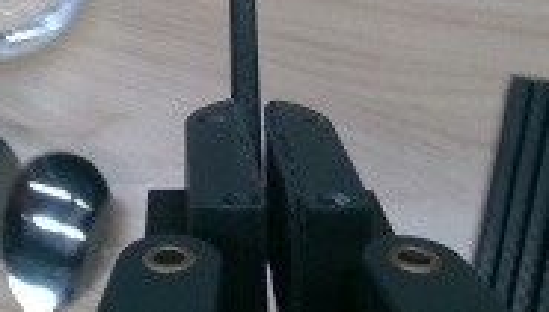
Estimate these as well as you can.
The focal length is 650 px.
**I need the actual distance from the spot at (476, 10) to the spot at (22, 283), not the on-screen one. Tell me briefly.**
Around 19 centimetres, point to point.

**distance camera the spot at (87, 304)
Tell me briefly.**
It's roughly 20 centimetres from the lens.

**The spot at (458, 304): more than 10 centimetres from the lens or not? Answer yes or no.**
no

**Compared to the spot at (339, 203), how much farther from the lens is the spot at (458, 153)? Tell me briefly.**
15 centimetres, approximately.

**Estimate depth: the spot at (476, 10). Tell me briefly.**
24 centimetres or so.

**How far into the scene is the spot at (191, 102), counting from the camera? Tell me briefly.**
23 centimetres from the camera.

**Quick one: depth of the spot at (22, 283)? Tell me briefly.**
It's roughly 20 centimetres from the lens.

